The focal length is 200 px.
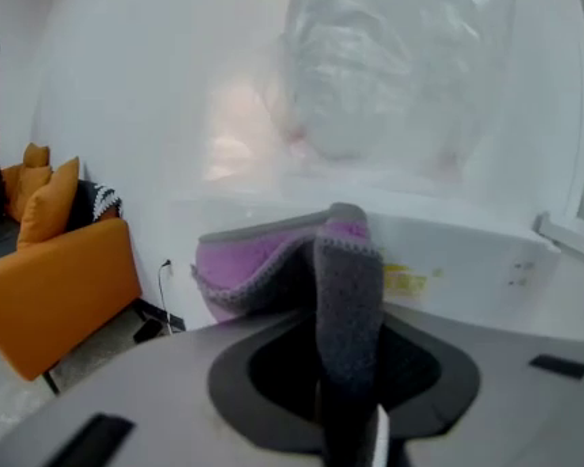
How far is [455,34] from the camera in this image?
0.925ft

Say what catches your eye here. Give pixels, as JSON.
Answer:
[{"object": "cloth", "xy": [344, 289]}]

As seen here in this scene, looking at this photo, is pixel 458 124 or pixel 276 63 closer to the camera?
pixel 458 124

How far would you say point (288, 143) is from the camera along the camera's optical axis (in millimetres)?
538

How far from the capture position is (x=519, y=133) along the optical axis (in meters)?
0.321

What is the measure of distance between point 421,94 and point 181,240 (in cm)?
92.0

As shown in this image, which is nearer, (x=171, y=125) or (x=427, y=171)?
(x=427, y=171)

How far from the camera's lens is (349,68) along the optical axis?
416 millimetres

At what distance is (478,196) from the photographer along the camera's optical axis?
1.416 ft

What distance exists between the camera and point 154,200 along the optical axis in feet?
2.455

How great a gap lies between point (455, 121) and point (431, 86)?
12.1 centimetres

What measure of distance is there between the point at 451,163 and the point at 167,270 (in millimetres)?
1081

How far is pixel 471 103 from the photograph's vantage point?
0.346 m

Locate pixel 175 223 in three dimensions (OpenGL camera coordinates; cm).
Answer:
(-42.8, 2.8, -74.2)

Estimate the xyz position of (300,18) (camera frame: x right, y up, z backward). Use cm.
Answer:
(-1.4, 60.2, -39.8)

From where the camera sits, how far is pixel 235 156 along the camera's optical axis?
0.597m

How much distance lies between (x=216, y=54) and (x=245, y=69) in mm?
128
